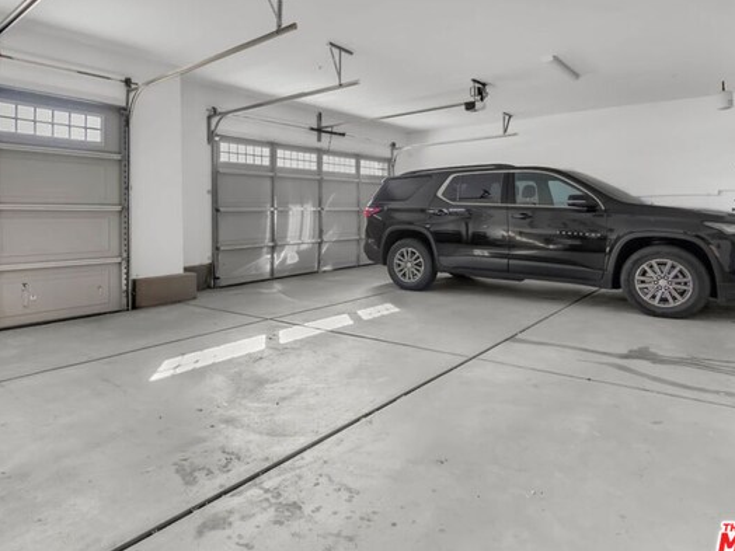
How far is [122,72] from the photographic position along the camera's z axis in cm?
521

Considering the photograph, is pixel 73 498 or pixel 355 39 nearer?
pixel 73 498

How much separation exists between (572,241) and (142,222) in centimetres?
486

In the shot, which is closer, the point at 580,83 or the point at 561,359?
the point at 561,359

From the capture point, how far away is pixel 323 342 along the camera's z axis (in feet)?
13.4

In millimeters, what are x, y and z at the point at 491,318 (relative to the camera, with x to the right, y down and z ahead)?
(1248, 440, 5035)

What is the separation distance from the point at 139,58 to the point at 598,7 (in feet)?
15.7

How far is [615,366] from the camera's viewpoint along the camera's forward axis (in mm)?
3494

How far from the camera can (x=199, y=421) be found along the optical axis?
8.18 ft

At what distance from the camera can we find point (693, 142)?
8214 millimetres

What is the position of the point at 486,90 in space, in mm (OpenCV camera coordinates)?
(1725, -2719, 7239)

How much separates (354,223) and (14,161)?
20.1ft

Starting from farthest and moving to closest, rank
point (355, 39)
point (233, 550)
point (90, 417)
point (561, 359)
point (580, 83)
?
1. point (580, 83)
2. point (355, 39)
3. point (561, 359)
4. point (90, 417)
5. point (233, 550)

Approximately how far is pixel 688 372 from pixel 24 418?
404 cm

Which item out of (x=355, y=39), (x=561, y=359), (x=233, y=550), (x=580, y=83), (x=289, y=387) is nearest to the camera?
(x=233, y=550)

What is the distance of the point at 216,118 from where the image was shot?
6854 mm

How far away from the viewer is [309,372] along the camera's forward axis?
3312mm

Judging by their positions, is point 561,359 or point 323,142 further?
point 323,142

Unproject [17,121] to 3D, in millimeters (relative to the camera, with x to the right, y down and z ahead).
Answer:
(-3367, -1484, 4444)

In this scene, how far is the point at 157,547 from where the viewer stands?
5.00 ft

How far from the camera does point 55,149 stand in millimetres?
4685

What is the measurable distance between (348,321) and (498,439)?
2.69m

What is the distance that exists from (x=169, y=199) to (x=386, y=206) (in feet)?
9.36
